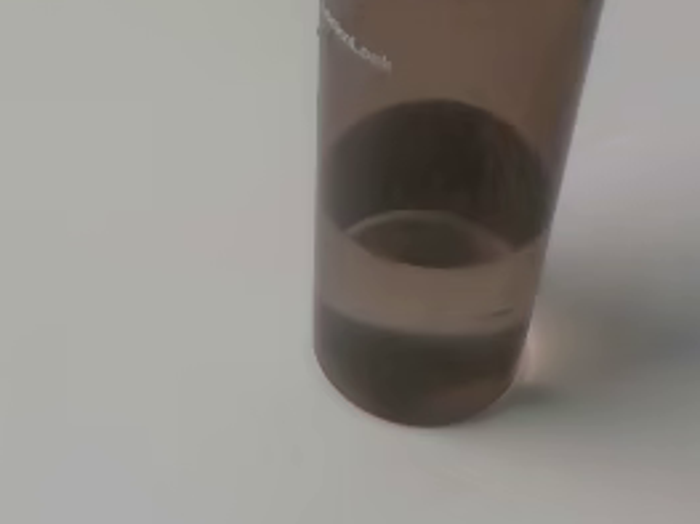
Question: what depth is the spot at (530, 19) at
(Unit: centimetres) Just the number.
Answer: 35.6

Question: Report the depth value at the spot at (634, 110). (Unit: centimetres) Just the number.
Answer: 55.4

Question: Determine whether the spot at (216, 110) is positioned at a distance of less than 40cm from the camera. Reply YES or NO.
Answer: NO

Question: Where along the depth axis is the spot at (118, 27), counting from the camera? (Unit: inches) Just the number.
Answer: 22.2

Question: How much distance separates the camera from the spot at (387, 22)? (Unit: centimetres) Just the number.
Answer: 35.9

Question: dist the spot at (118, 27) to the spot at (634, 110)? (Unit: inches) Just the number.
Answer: 7.0

